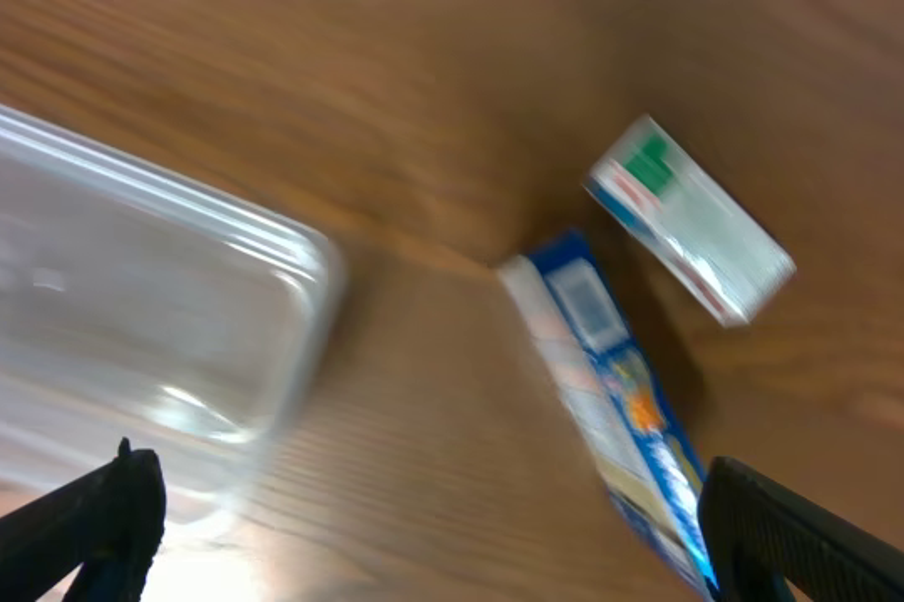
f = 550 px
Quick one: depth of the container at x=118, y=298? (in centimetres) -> 30.4 cm
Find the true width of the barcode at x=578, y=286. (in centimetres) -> 1.9 cm
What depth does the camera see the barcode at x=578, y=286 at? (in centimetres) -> 22.7 cm
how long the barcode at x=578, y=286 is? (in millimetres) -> 37 mm
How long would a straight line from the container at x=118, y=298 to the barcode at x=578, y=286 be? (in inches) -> 9.8 in
